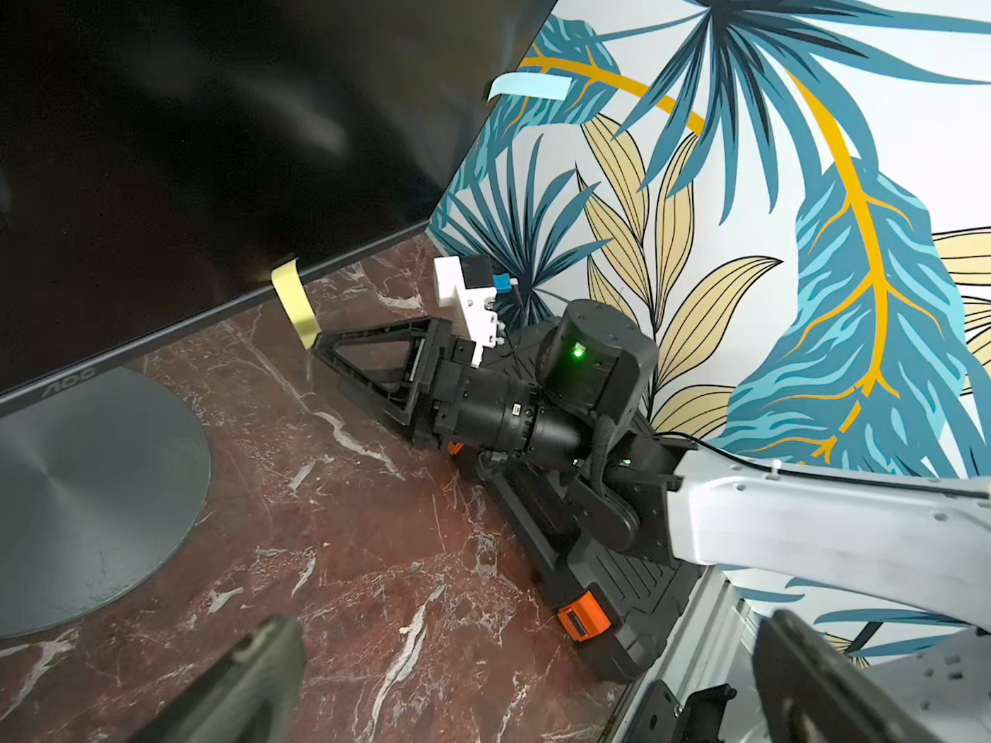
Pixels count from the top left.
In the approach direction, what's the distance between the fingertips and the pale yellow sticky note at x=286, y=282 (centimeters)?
26.7 centimetres.
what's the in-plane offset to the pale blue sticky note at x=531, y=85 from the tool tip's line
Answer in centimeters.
Right by 0.3 centimetres, up by 10.1 centimetres.
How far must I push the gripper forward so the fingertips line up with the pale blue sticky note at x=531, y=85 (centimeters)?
37.3 centimetres.
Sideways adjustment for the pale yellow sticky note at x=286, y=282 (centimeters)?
Left by 17.4 centimetres.
